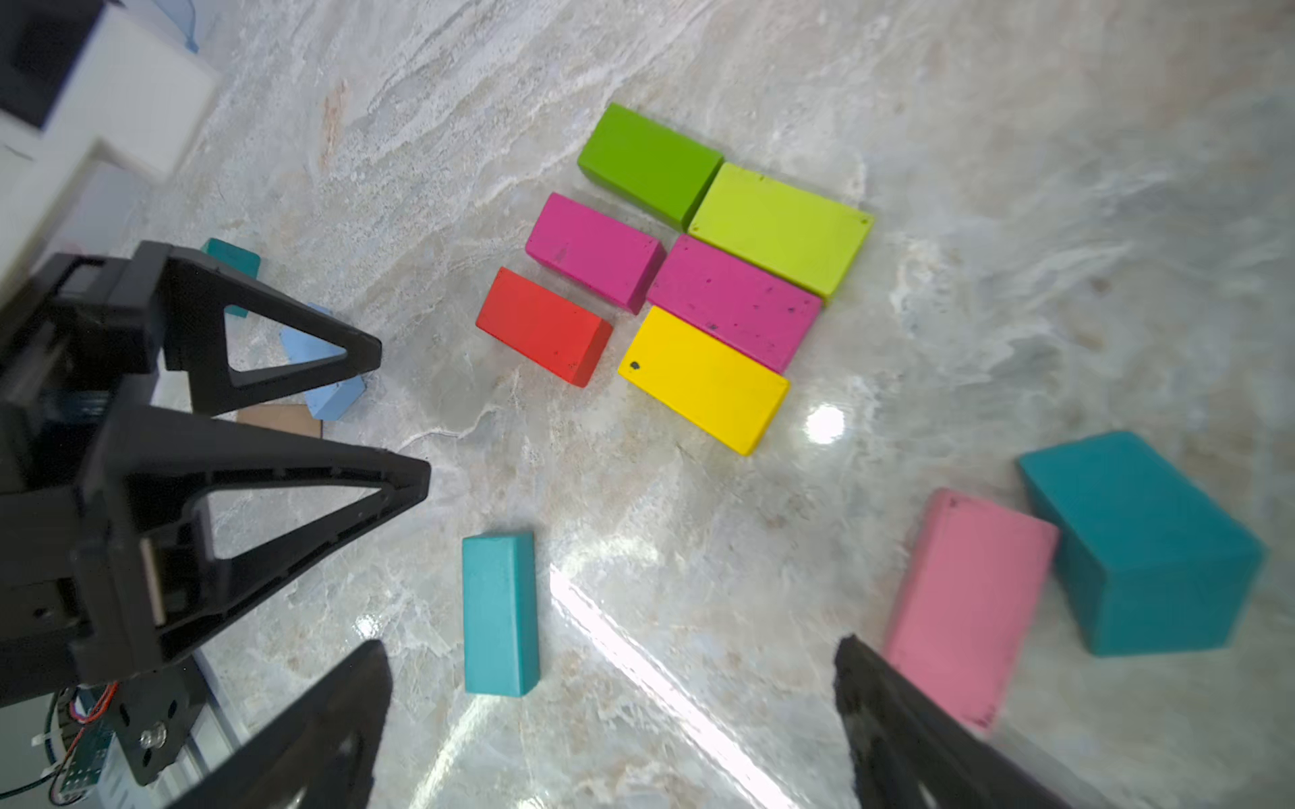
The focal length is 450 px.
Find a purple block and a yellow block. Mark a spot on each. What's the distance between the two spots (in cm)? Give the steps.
Purple block: pixel (757, 313), depth ~ 16.8 cm
Yellow block: pixel (703, 377), depth ~ 17.2 cm
Gap across the image ~ 2.9 cm
Depth gap = 17.2 - 16.8 = 0.4 cm
Total distance = sqrt(gap across the image**2 + depth gap**2) = sqrt(2.9**2 + 0.4**2) = 2.9 cm
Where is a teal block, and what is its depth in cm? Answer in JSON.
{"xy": [1157, 563], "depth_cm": 11.4}
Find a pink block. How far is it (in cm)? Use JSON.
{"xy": [982, 554], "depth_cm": 13.6}
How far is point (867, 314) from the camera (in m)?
0.17
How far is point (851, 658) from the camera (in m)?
0.09
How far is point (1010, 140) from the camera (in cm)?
15.8
